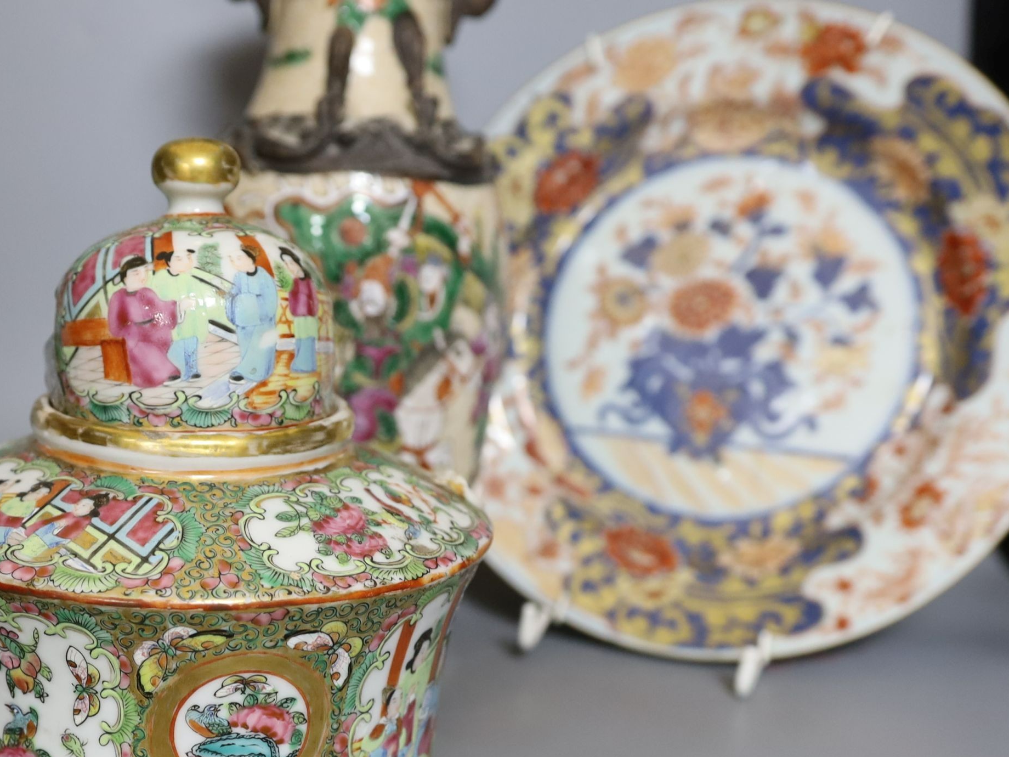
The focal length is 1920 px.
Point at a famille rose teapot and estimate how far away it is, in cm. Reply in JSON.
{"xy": [160, 568], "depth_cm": 44.8}
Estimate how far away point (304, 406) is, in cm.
48.8
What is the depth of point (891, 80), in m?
0.65
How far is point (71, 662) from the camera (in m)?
0.46
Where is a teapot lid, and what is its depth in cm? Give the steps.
Pixel: (195, 323)
Endpoints: (93, 247), (346, 435)
Size in the image = √((346 − 93)² + (435 − 247)²) = 315 px
Real size ≈ 7.8 cm
Depth = focal length × real size / size in the image = 1920 × 7.8 / 315 = 47.5 cm
